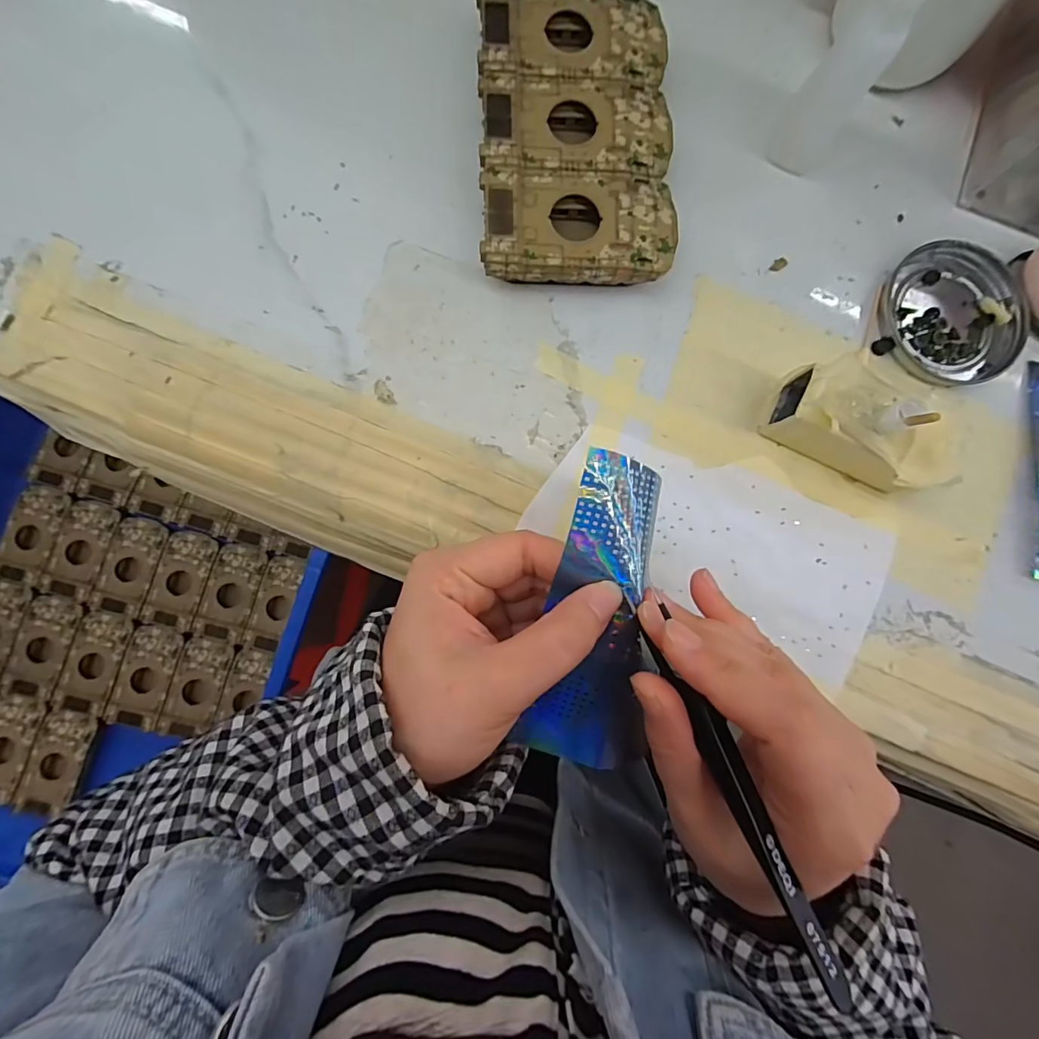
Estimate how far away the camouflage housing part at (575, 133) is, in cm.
25.4
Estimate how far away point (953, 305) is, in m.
0.265
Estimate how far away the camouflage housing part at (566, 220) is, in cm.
24.9
